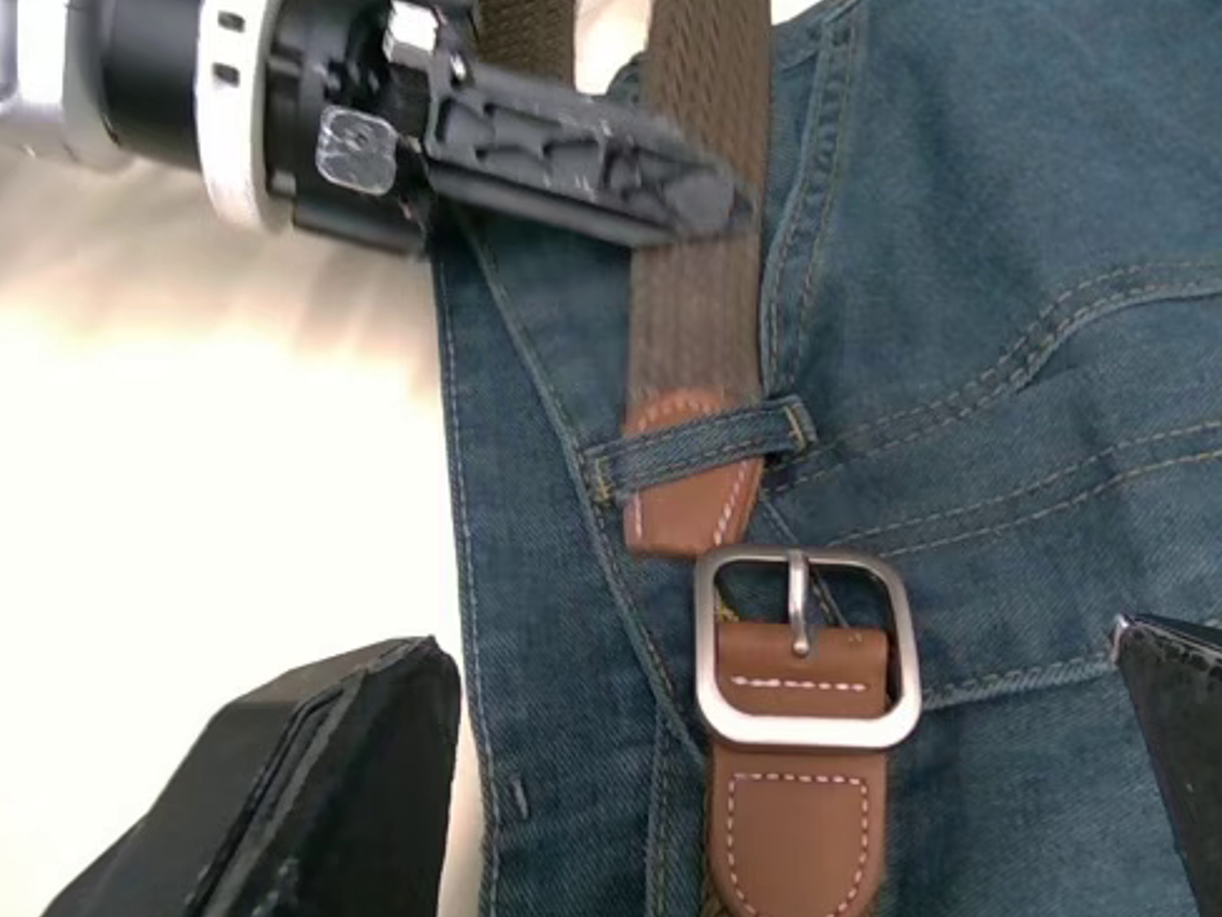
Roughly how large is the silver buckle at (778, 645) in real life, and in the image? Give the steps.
Actual size ≈ 3.7 cm
Edge pixels: (697, 643), (915, 651)
Size in the image = √((915 − 697)² + (651 − 643)²) = 218 px
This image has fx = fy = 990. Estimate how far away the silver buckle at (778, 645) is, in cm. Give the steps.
Distance = focal length × actual size / size in the image = 990 × 3.7 / 218 = 16.8 cm
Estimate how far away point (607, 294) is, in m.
0.23
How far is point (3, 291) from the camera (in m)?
0.26
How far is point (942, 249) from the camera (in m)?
0.24
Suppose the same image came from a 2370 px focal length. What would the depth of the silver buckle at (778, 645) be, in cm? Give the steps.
Distance = focal length × actual size / size in the image = 2370 × 3.7 / 218 = 40.2 cm
